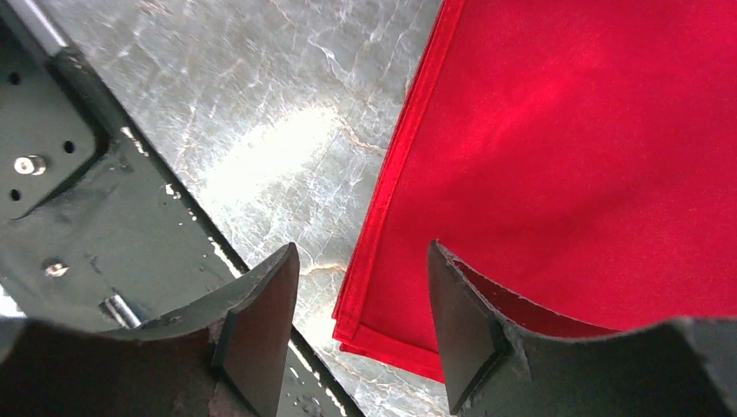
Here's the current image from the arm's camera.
Which is more close to camera, pixel 348,86 or pixel 283,285?
Options: pixel 283,285 | pixel 348,86
pixel 283,285
Work out whether pixel 516,399 or pixel 517,115 is the more distant one.
Options: pixel 516,399 | pixel 517,115
pixel 517,115
If you stretched a string from pixel 516,399 straight to pixel 517,115, how long would it be?
Options: 22.0 cm | 13.1 cm | 4.7 cm | 7.8 cm
13.1 cm
What's the z-distance of pixel 600,155 from the camera?
Options: 16.3 cm | 9.5 cm
16.3 cm
From pixel 318,162, how far is pixel 283,285?
Options: 7.6 cm | 13.1 cm | 22.4 cm
7.6 cm
